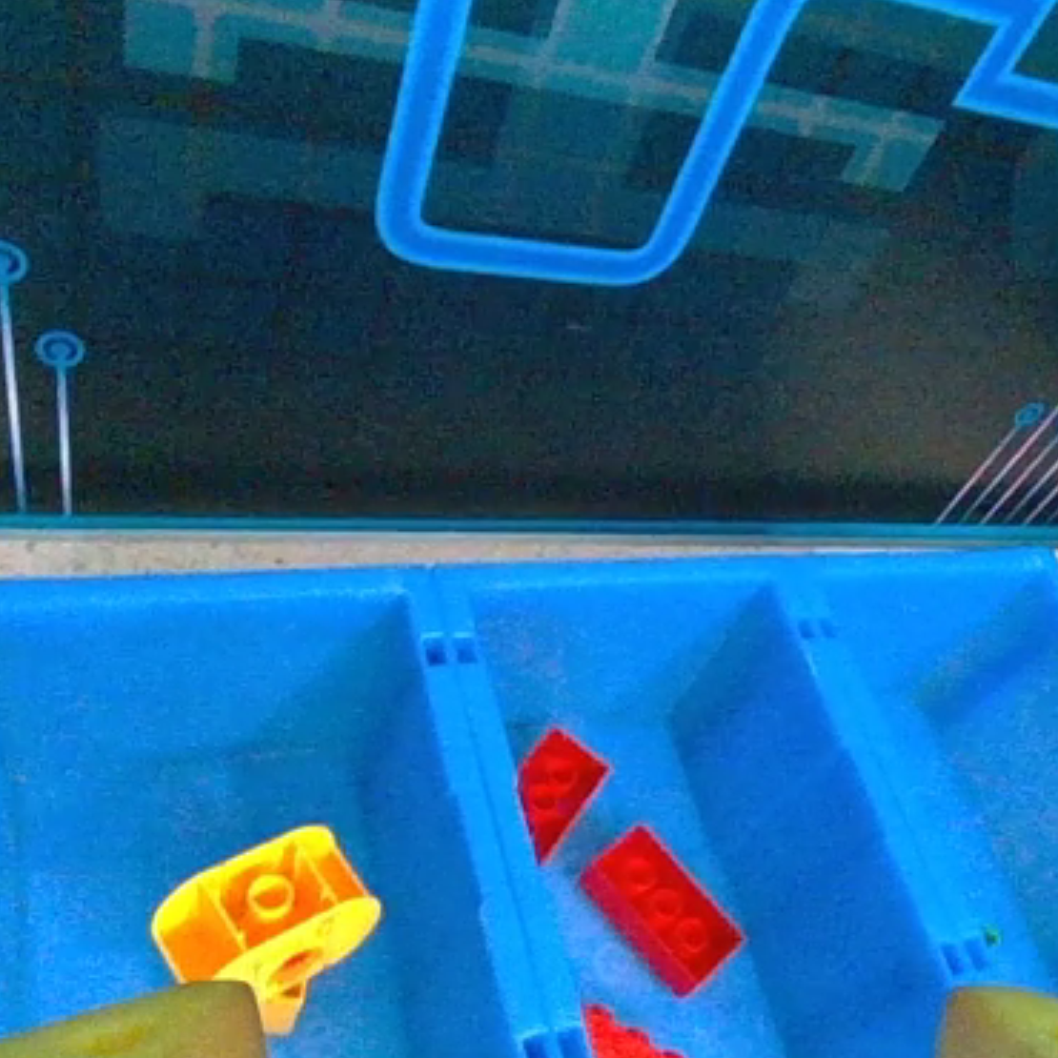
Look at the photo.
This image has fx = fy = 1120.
the red lego seen at column 641, row 887 width (real) ... 4 cm.
the red lego seen at column 641, row 887 major axis length ... 6 cm.
spatial distance the yellow lego seen at column 278, row 910 to the red lego seen at column 641, row 887 ... 17 cm.
the red lego seen at column 641, row 887 distance from viewpoint ... 45 cm.
